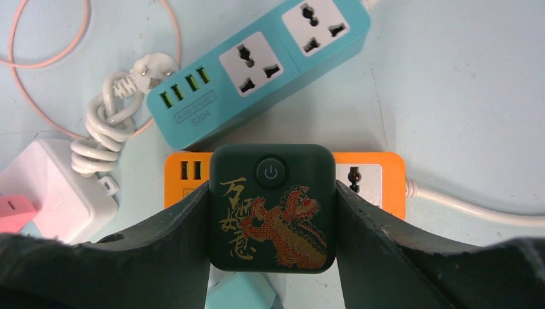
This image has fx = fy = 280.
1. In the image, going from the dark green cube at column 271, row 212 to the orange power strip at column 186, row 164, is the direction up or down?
Up.
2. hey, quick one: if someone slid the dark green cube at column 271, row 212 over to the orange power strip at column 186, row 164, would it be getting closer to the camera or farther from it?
Farther.
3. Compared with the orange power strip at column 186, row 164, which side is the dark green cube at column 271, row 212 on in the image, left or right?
Right.
